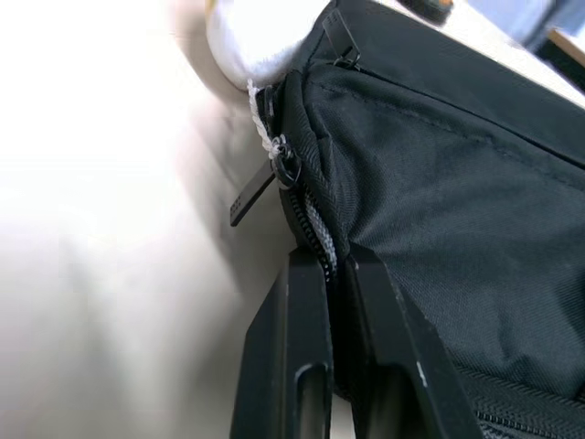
The 3D distance between the point at (393, 236) and the point at (562, 380) comes to 6.7 cm.
In camera coordinates, the point at (148, 352) has a depth of 9.3 cm.
The vector from the point at (528, 367) to the point at (135, 356) has a length of 11.1 cm.
The depth of the point at (528, 367) is 10.4 cm.
